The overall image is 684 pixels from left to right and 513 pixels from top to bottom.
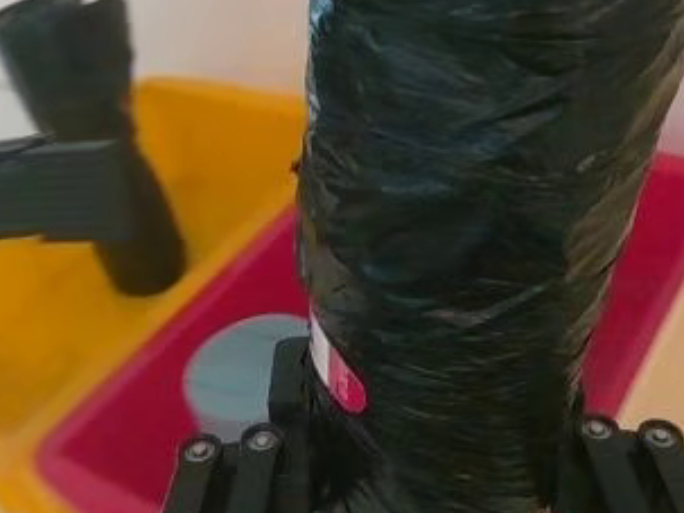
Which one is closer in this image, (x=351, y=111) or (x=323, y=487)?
(x=351, y=111)

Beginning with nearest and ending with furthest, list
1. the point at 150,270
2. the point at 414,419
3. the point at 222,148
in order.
the point at 414,419 < the point at 150,270 < the point at 222,148

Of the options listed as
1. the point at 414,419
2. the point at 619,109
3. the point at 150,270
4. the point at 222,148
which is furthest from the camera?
the point at 222,148

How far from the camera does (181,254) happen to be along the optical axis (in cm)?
46.7

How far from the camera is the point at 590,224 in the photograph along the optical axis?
113mm

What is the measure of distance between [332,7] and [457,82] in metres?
0.018

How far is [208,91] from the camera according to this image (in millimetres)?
509

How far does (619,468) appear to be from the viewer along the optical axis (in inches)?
5.69

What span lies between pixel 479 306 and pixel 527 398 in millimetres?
22

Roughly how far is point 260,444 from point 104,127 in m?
0.263

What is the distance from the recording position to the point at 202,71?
0.574m

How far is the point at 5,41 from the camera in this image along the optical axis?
362 millimetres

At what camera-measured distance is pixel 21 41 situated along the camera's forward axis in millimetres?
359

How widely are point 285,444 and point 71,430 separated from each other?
184 millimetres

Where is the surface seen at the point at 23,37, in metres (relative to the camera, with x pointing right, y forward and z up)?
(-0.129, 0.358, 0.089)

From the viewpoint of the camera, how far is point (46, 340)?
464mm

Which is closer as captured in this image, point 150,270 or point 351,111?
point 351,111

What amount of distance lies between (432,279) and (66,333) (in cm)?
37.6

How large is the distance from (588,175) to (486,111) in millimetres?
16

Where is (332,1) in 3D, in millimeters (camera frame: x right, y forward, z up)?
(-1, 103, 30)

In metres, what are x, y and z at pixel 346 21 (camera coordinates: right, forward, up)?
(0.001, 0.102, 0.028)

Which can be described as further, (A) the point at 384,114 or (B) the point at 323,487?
(B) the point at 323,487

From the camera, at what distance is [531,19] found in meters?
0.092
